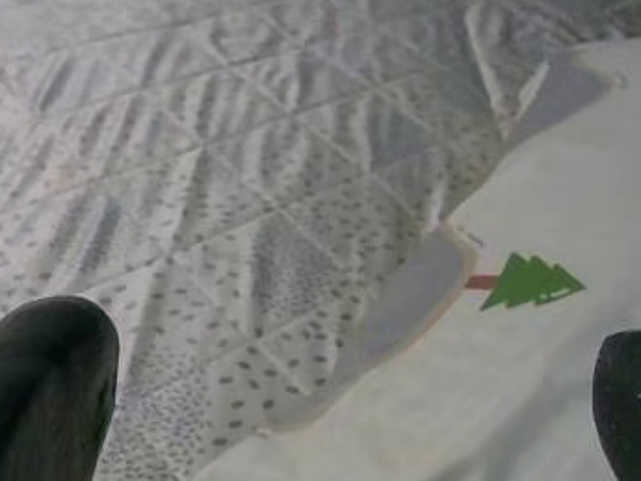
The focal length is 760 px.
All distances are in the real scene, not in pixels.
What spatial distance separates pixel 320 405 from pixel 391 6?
597 millimetres

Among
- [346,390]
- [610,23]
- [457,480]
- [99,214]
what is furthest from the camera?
[610,23]

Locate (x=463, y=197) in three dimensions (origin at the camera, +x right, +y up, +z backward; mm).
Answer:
(119, 34, -633)

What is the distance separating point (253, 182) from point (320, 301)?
0.132 m

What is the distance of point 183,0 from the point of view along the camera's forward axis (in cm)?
80.8

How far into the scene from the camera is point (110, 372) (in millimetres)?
98

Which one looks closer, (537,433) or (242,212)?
(537,433)

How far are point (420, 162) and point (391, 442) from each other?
0.376m

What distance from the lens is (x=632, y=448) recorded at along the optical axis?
0.092 metres

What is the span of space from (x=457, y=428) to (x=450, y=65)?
1.774 ft

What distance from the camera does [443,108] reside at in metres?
0.724

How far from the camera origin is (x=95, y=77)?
69.0 cm

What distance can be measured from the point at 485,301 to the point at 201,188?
29.6cm

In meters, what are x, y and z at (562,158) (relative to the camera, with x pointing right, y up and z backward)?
(0.139, 0.046, -0.442)

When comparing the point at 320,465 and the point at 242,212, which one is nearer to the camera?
the point at 320,465

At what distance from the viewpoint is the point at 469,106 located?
0.731m

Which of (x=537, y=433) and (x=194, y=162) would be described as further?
(x=194, y=162)

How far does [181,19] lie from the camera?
77.9 centimetres

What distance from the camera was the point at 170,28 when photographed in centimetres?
76.4

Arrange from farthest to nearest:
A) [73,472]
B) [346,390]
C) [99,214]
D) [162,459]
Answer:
[99,214], [162,459], [346,390], [73,472]

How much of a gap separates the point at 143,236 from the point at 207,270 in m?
0.056

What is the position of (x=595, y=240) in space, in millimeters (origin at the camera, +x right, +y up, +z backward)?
(135, -1, -374)

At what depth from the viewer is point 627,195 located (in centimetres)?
39.7
